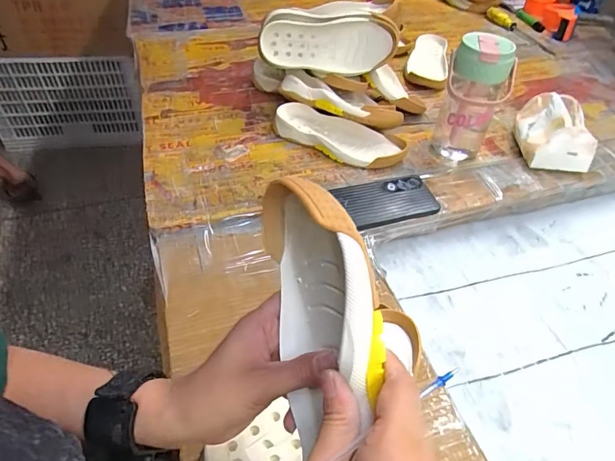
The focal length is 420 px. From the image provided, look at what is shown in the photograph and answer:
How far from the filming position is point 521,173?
26.11 inches

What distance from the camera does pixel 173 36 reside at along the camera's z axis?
1.01m

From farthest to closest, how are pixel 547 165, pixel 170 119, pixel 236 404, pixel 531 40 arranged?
pixel 531 40 → pixel 170 119 → pixel 547 165 → pixel 236 404

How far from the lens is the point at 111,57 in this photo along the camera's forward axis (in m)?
1.66

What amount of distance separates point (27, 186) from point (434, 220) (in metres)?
1.61

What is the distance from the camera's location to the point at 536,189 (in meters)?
0.65

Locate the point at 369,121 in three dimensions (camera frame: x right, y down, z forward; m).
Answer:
(0.104, -0.183, 0.698)

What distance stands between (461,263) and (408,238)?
0.273ft

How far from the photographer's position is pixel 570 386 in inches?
18.53

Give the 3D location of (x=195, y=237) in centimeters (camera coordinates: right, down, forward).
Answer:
(-14.8, 0.9, 56.7)

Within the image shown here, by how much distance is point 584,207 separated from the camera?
703mm

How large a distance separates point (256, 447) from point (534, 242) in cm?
52.2

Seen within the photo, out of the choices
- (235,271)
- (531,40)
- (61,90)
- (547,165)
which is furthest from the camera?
(61,90)

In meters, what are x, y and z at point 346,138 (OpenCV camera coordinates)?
(0.067, -0.156, 0.712)

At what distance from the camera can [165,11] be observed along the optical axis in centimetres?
110.7

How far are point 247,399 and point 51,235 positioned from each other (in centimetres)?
154.9

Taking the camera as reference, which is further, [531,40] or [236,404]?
[531,40]

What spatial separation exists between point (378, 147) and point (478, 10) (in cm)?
85.7

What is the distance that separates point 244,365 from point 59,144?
1.99m

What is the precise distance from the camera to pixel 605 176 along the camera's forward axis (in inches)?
26.69

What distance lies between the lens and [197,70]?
0.90 meters

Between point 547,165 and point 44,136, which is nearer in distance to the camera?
point 547,165

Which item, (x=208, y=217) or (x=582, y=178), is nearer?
(x=208, y=217)
